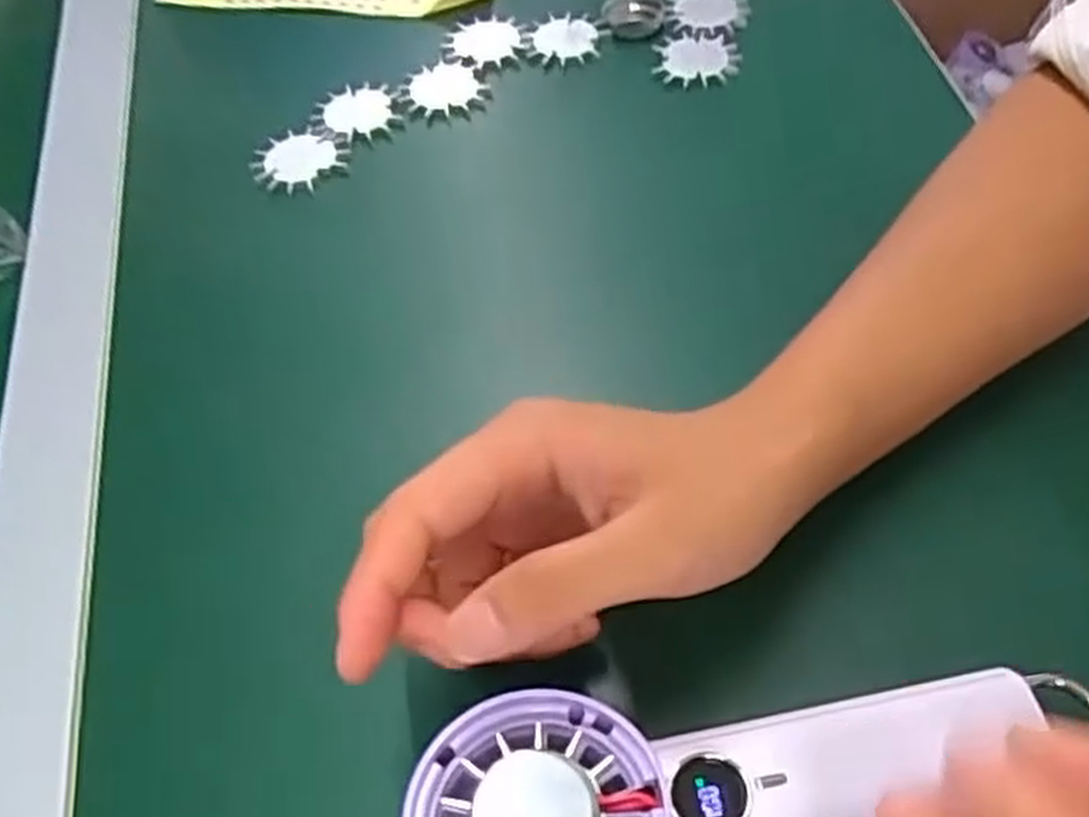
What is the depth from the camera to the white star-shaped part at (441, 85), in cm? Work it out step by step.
Edges: (405, 88), (487, 88)
Real span across the line of sight ≈ 4.1 cm
Span in pixels = 487 - 405 = 82 px
Focal length ≈ 960 px
Distance from the camera = focal length * real span / span in pixels = 960 * 4.1 / 82 = 48.0 cm
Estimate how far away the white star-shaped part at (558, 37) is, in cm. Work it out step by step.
Edges: (525, 43), (602, 36)
Real span across the line of sight ≈ 4.0 cm
Span in pixels = sqrt((602 - 525)^2 + (43 - 36)^2) = 77 px
Distance from the camera = focal length * real span / span in pixels = 960 * 4.0 / 77 = 49.9 cm
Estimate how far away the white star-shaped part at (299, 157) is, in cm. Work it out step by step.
Edges: (253, 165), (345, 165)
Real span across the line of sight ≈ 4.3 cm
Span in pixels = 345 - 253 = 92 px
Distance from the camera = focal length * real span / span in pixels = 960 * 4.3 / 92 = 44.9 cm
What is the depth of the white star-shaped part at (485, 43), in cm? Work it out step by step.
Edges: (448, 43), (523, 43)
Real span across the line of sight ≈ 3.9 cm
Span in pixels = 523 - 448 = 75 px
Distance from the camera = focal length * real span / span in pixels = 960 * 3.9 / 75 = 49.9 cm
